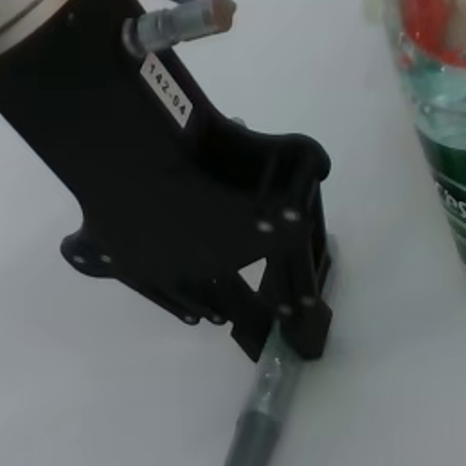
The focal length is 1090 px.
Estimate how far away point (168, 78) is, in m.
0.268
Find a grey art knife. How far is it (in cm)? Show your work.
Pixel: (250, 439)
Opposite edges: (239, 417), (280, 431)
Apparent size = sqrt((280 - 239)^2 + (431 - 417)^2) = 43 px
Actual size ≈ 1.3 cm
Depth = focal length * actual size / apparent size = 1090 * 1.3 / 43 = 33.0 cm
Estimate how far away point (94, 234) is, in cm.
29.7
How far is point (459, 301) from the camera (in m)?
0.346
